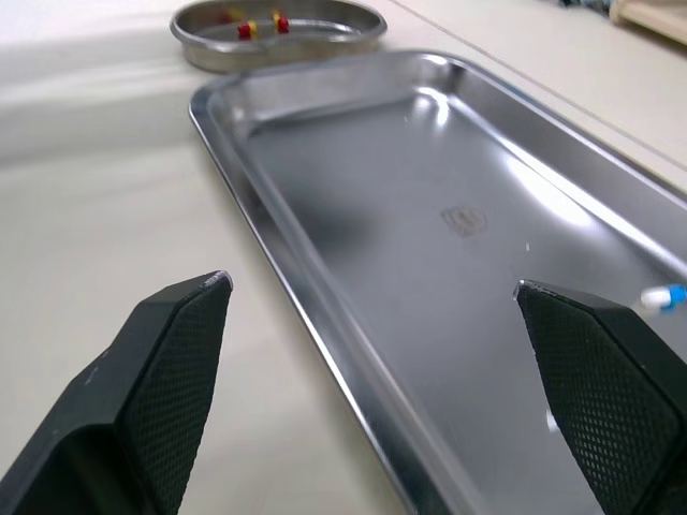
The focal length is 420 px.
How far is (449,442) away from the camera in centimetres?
14.5

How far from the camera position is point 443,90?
31.5 centimetres

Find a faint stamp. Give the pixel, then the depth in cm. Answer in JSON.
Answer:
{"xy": [464, 220], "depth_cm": 22.7}

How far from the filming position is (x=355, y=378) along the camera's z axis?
0.439 ft

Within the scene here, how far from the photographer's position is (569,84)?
369mm

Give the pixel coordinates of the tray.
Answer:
(321, 160)

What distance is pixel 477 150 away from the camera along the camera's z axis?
0.28 meters

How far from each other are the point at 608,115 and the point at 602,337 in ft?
1.11

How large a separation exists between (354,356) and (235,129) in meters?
0.18

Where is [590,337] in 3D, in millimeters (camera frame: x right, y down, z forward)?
(44, 14, 74)

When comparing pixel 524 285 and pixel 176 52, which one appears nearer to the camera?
pixel 524 285

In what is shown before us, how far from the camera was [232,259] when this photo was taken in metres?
0.20

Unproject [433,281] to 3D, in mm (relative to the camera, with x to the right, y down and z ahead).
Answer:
(41, 10, 195)

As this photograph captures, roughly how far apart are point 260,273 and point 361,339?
2.22 inches

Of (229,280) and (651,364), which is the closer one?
(651,364)

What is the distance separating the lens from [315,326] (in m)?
0.14

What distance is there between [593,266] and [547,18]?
41.6 centimetres

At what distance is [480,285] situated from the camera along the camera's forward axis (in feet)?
0.64
